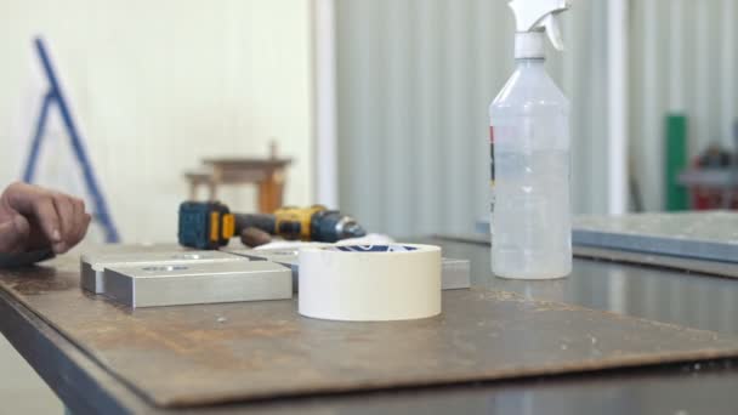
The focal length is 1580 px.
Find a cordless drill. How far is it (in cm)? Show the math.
Location: (278, 223)
Opposite edges: (181, 223), (365, 233)
Size in pixels = √((365 - 181)² + (233 - 223)²) = 184 px
Actual size ≈ 22.0 cm
Distance from the camera = focal length · actual size / size in pixels = 1580 · 22.0 / 184 = 188.9 cm
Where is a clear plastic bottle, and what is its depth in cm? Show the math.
Location: (531, 171)
Opposite edges: (531, 33), (531, 278)
Size in pixels = 278 - 33 = 245 px
Actual size ≈ 24.8 cm
Distance from the camera = focal length · actual size / size in pixels = 1580 · 24.8 / 245 = 159.9 cm
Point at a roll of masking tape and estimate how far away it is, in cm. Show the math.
Location: (370, 282)
Opposite edges: (300, 284), (440, 280)
Size in pixels = √((440 - 300)² + (284 - 280)²) = 140 px
Actual size ≈ 11.5 cm
Distance from the camera = focal length · actual size / size in pixels = 1580 · 11.5 / 140 = 129.8 cm
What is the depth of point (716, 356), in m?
1.169
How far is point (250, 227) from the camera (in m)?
1.896
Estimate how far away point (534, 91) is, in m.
1.589
